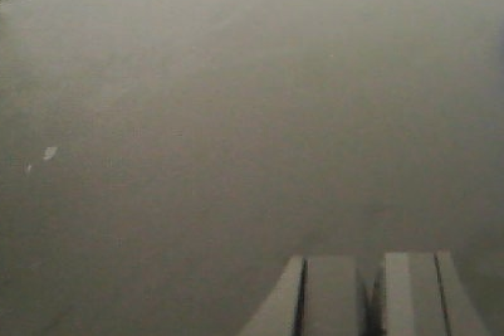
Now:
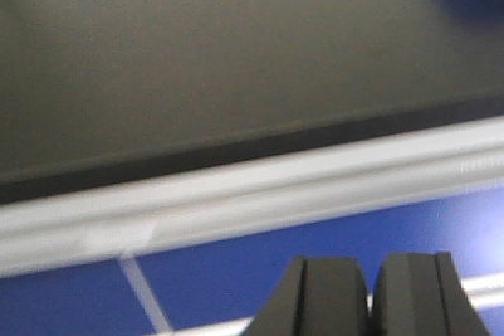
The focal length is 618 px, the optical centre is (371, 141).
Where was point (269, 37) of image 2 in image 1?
[313, 236]
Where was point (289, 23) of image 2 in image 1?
[346, 205]
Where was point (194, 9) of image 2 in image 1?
[204, 151]
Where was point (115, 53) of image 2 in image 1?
[73, 241]
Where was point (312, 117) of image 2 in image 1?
out of view
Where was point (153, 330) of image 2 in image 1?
out of view
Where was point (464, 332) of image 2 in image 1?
on the gripper
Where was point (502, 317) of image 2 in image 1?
out of view
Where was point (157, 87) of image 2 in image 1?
out of view
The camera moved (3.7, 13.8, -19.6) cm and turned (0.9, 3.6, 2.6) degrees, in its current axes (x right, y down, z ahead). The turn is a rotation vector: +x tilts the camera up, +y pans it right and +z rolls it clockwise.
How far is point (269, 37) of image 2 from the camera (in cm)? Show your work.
Same point in image 1: (313, 236)
Lens distortion: small
Without the rotation = (313, 236) rotated by (-0.9, -3.6, -2.6) degrees = (278, 250)
Shift in y = 250 - 37 = 213 px
Pixels from centre = 250 - 141 = 109 px
Depth = (focal length × move down - pixels from centre × move ahead) / shift = (618 × 13.8 - 109 × (-19.6)) / 213 = (8528.4 - (-2136.4)) / 213 = 10664.8 / 213 = 50.1 cm
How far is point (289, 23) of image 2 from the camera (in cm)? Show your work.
Same point in image 1: (346, 205)
Lens distortion: small
Without the rotation = (346, 205) rotated by (-0.9, -3.6, -2.6) degrees = (310, 217)
Shift in y = 217 - 23 = 194 px
Pixels from centre = 217 - 141 = 76 px
Depth = (focal length × move down - pixels from centre × move ahead) / shift = (618 × 13.8 - 76 × (-19.6)) / 194 = (8528.4 - (-1489.6)) / 194 = 10018 / 194 = 51.6 cm
